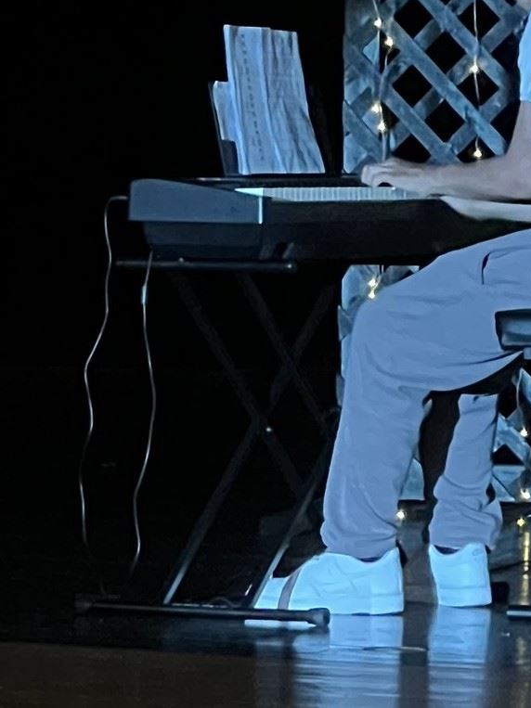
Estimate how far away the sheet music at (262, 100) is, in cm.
619.5
